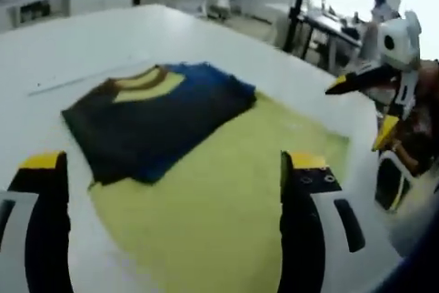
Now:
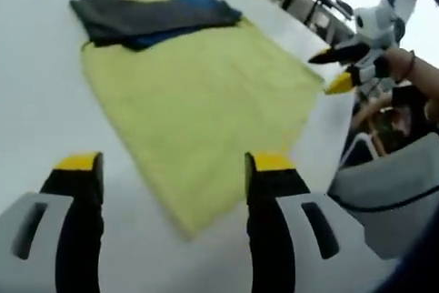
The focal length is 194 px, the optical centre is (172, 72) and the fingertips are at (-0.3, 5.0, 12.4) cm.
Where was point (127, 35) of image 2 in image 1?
[133, 166]
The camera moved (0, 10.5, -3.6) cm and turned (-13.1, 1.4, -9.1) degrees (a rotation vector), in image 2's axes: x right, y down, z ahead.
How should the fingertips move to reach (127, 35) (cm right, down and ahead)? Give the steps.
In image 1: (133, 166)
Lens distortion: too large to triangulate
Depth ≈ 26.2 cm
Right of the camera ≈ -6.3 cm
Down from the camera ≈ -5.2 cm
Offset = (right, down, depth) - fingertips = (-6.3, -5.2, 26.2) - (-0.3, 5.0, 12.4) = (-6.0, -10.2, 13.8) cm
Is that point where the fingertips would close? no
